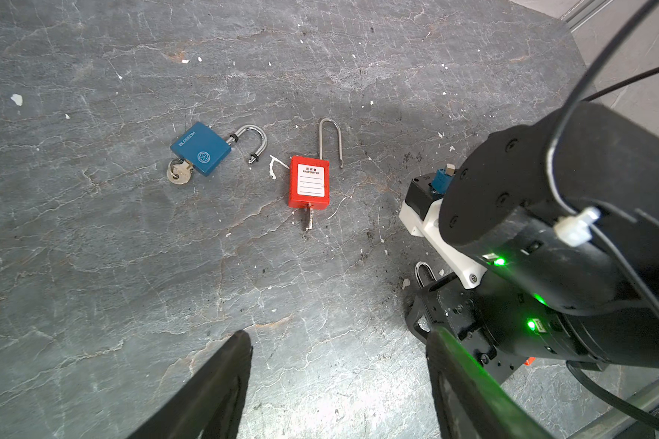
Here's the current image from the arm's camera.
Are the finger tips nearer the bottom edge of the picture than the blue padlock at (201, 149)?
yes
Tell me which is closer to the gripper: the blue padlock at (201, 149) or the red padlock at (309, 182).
the red padlock
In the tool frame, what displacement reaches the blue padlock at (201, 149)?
0.123 m left, 0.025 m up and 0.165 m forward
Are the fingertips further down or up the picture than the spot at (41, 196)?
down
